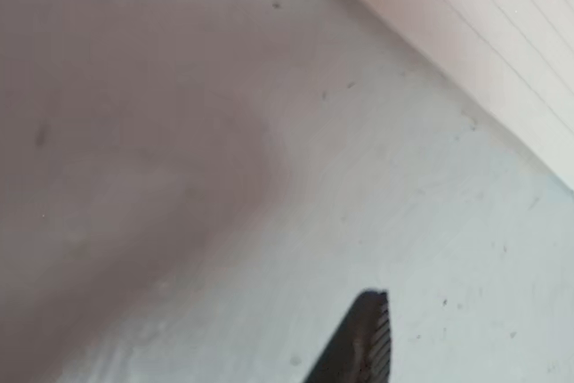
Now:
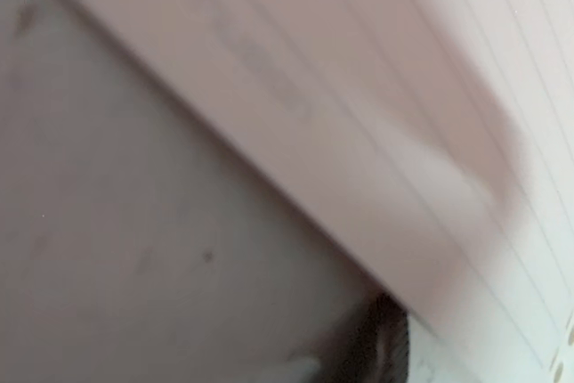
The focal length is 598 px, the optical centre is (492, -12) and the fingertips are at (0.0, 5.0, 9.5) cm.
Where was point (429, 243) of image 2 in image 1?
[444, 16]
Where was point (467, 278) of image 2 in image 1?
[478, 44]
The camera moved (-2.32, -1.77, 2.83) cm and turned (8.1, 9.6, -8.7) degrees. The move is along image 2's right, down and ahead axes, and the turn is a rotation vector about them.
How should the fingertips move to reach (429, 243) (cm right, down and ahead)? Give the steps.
Same point in image 1: (444, 16)
Lens distortion: small, but non-square pixels can throw off triangulation
Depth by eye ≈ 9.7 cm
Right of the camera ≈ -1.0 cm
Down from the camera ≈ 3.9 cm
Offset = (right, down, depth) − fingertips = (-1.0, 3.9, 9.7) − (0.0, 5.0, 9.5) = (-1.0, -1.1, 0.2) cm
Between the fingers? maybe
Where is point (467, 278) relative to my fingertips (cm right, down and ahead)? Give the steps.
Same point in image 1: (478, 44)
Lens distortion: small, but non-square pixels can throw off triangulation
Depth by eye ≈ 10.9 cm
Right of the camera ≈ -0.5 cm
Down from the camera ≈ 4.9 cm
Offset = (right, down, depth) − fingertips = (-0.5, 4.9, 10.9) − (0.0, 5.0, 9.5) = (-0.5, -0.1, 1.4) cm
Between the fingers? maybe
